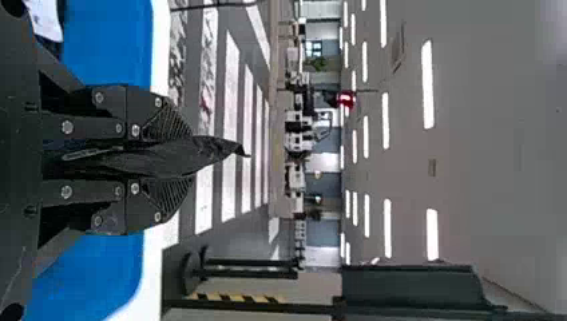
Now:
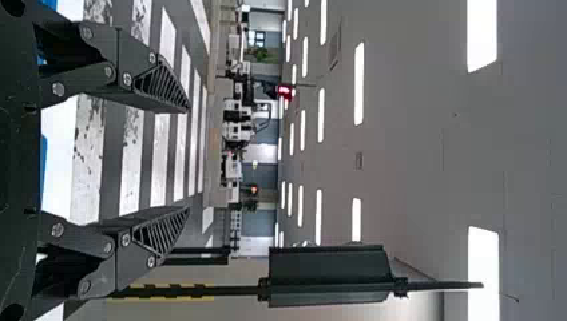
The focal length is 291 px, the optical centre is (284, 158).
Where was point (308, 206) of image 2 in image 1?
[375, 216]
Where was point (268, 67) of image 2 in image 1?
[326, 75]
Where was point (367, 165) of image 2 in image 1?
[442, 172]
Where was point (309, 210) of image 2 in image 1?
[377, 220]
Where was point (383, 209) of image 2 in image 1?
[464, 221]
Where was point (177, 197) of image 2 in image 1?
[245, 209]
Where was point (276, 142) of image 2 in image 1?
[338, 150]
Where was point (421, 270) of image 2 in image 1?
[521, 295]
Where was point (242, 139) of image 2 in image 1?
[304, 149]
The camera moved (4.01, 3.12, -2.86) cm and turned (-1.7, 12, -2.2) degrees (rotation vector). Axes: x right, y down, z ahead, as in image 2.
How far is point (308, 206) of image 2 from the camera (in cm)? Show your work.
Match in image 1: (375, 216)
Lens distortion: small
Without the rotation = (375, 216) rotated by (1.7, -12, 2.2) degrees = (309, 207)
Shift in x = 309 − 308 = 1 px, too small to triangulate
Depth ≈ 729.6 cm
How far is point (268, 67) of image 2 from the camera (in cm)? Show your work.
Match in image 1: (326, 75)
Lens distortion: small
Without the rotation = (326, 75) rotated by (1.7, -12, 2.2) degrees = (268, 67)
Shift in x = 268 − 268 = 0 px, too small to triangulate
Depth ≈ 1021.2 cm
